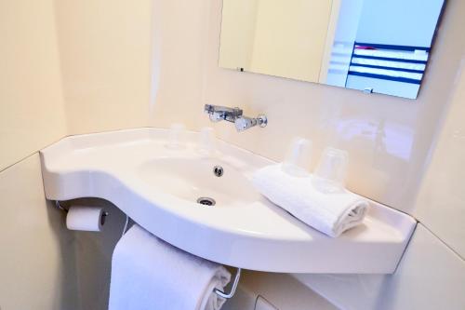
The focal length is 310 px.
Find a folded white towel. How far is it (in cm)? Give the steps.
Location: (311, 200)
Endpoints: (253, 176), (361, 222)
Size in pixels = √((361 − 253)² + (222 − 176)²) = 117 px
True size ≈ 22.8 cm
Distance from the camera = focal length × true size ÷ size in pixels = 310 × 22.8 ÷ 117 = 60.4 cm
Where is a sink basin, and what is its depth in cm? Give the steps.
Location: (232, 212)
Endpoints: (40, 154), (397, 262)
Size in pixels = √((397 − 40)² + (262 − 154)²) = 373 px
True size ≈ 78.9 cm
Distance from the camera = focal length × true size ÷ size in pixels = 310 × 78.9 ÷ 373 = 65.6 cm
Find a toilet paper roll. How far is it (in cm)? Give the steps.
Location: (85, 218)
Endpoints: (66, 218), (103, 219)
Size in pixels = √((103 − 66)² + (219 − 218)²) = 37 px
True size ≈ 9.8 cm
Distance from the camera = focal length × true size ÷ size in pixels = 310 × 9.8 ÷ 37 = 82.1 cm
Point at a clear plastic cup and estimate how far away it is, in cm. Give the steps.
Location: (331, 170)
Endpoints: (325, 192), (338, 149)
Size in pixels = √((338 − 325)² + (192 − 149)²) = 45 px
True size ≈ 9.8 cm
Distance from the camera = focal length × true size ÷ size in pixels = 310 × 9.8 ÷ 45 = 67.5 cm
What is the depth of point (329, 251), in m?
0.586
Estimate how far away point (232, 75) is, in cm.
91.9
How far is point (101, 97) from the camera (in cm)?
87.3
